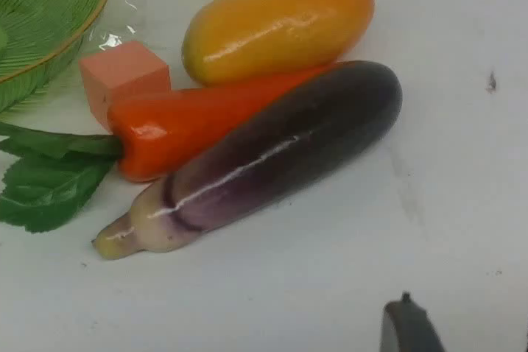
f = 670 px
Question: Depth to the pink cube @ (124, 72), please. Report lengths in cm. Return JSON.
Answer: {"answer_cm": 34.3}

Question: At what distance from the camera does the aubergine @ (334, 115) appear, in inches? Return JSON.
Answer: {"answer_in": 12.0}

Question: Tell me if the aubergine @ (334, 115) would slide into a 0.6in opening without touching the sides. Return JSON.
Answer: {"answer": false}

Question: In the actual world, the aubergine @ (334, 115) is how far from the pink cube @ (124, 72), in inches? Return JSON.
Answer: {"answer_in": 4.4}

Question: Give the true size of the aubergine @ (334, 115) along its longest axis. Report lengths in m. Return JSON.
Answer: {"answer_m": 0.164}

